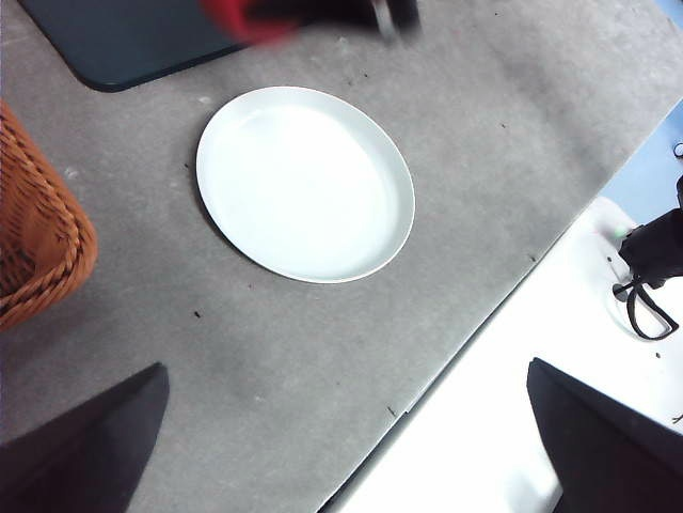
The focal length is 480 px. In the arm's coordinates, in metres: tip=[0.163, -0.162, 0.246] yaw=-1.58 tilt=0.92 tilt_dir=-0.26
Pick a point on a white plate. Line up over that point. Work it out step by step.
White plate: at (306, 184)
Spot straight below the gripper: (244, 473)
Gap right in the picture ≈ 0.027 m
Gap up in the picture ≈ 0.225 m
Picture right, in the arm's axes = (cos(yaw), sin(yaw)) = (cos(-1.58), sin(-1.58)) = (-0.009, -1.000)
Picture up, in the arm's axes = (-sin(yaw), cos(yaw)) = (1.000, -0.009)
Move = gap right × picture right + gap up × picture up = 0.027 × (-0.009, -1.000) + 0.225 × (1.000, -0.009) = (0.225, -0.029) m
Goal = tip + move = (0.163, -0.162) + (0.225, -0.029) = (0.388, -0.191) m
Distance to move = √(0.225² + (-0.029)²) = 0.227 m
Lined up before moving (within 0.02 m)? 0.227 ≥ 0.02, so no
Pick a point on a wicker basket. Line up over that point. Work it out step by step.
Wicker basket: at (48, 239)
Spot straight below the gripper: (244, 473)
Gap right in the picture ≈ -0.132 m
Gap up in the picture ≈ 0.115 m
Picture right, in the arm's axes = (cos(yaw), sin(yaw)) = (cos(-1.58), sin(-1.58)) = (-0.009, -1.000)
Picture up, in the arm's axes = (-sin(yaw), cos(yaw)) = (1.000, -0.009)
Move = gap right × picture right + gap up × picture up = -0.132 × (-0.009, -1.000) + 0.115 × (1.000, -0.009) = (0.116, 0.131) m
Goal = tip + move = (0.163, -0.162) + (0.116, 0.131) = (0.279, -0.031) m
Distance to move = √(0.116² + 0.131²) = 0.175 m
Lined up before moving (within 0.02 m)? 0.175 ≥ 0.02, so no
